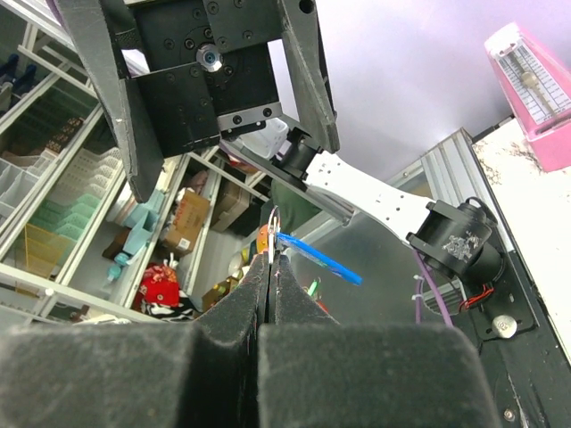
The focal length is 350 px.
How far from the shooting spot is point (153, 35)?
19.3 centimetres

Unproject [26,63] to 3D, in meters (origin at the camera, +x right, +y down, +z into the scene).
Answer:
(-1.686, -0.982, 2.231)

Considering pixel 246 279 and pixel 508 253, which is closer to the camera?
pixel 246 279

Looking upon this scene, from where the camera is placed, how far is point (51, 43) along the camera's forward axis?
7.401 feet

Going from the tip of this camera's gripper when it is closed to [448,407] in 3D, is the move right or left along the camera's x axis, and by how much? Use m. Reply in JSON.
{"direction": "right", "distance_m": 0.019}

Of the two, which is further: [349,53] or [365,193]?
[349,53]

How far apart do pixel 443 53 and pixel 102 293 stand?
217.4 cm

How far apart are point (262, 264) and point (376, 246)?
0.603 m

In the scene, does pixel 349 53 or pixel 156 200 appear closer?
pixel 349 53

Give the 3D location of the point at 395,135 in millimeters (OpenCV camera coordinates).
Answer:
(213, -158, 690)

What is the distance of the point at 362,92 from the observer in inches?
24.54

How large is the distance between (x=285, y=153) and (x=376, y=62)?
0.221 meters

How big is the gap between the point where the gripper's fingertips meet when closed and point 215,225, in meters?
2.818

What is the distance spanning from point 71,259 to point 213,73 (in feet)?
6.171

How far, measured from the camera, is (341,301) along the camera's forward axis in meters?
0.707

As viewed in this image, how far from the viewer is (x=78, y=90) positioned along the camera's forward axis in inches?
90.01

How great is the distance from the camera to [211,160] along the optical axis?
2762 millimetres

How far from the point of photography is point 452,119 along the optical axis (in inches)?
25.59

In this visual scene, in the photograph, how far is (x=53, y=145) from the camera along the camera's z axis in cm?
206.3

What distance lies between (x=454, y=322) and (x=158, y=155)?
47.3cm

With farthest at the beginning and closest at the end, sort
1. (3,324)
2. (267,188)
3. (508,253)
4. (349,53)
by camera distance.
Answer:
(267,188) > (3,324) > (349,53) > (508,253)

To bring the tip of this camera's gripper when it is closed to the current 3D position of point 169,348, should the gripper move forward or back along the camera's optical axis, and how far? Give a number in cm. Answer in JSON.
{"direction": "back", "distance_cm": 11.6}

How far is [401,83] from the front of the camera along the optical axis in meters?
0.604

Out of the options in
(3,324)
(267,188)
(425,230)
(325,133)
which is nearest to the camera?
(325,133)

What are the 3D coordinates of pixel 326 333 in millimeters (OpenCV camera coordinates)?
(4, 11, 33)

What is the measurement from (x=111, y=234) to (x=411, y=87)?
218.0 centimetres

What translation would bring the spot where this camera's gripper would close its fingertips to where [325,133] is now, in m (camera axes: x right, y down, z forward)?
(0.023, -0.057, 0.010)
